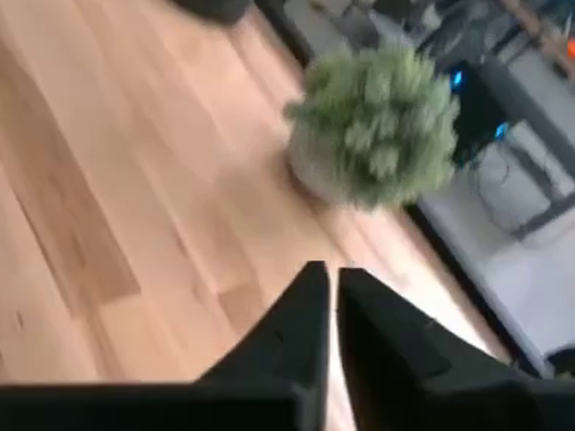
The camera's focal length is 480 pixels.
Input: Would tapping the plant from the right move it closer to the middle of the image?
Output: yes
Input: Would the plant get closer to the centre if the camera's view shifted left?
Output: no
